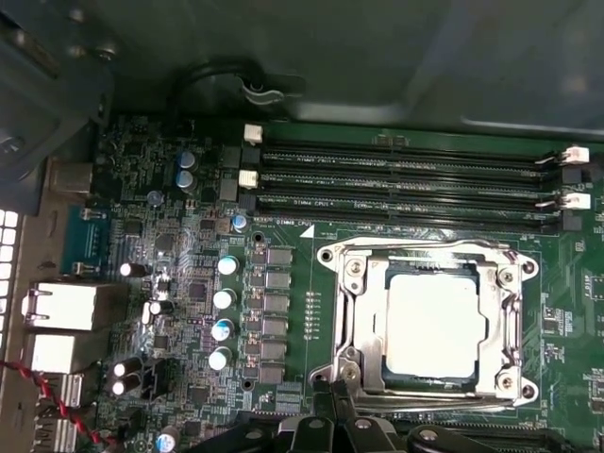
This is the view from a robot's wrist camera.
- estimated 3D distance, the cover @ (510,311) to the spot at pixel (24,264): 7.9 inches
- estimated depth of the spot at pixel (24,264): 5.5 inches
- measured depth of the cpu @ (435,326): 6.4 inches
- estimated 3D distance, the thin lever @ (408,247) to the cpu @ (435,326): 1.4 inches
